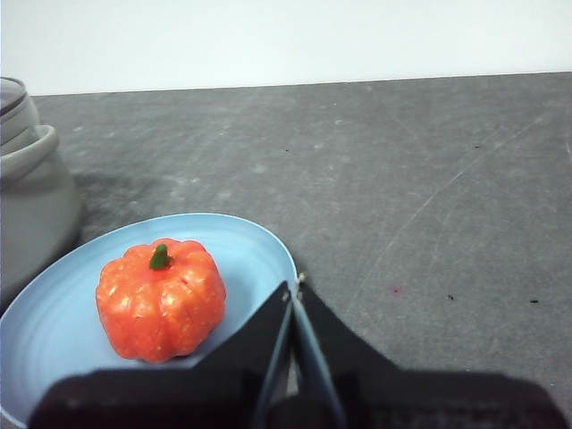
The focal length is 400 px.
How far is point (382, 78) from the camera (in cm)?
71.5
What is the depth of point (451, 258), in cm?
31.2
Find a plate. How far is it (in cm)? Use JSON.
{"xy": [54, 332], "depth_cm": 28.5}
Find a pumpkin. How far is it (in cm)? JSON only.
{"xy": [161, 299], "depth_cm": 23.1}
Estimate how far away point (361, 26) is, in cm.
67.5
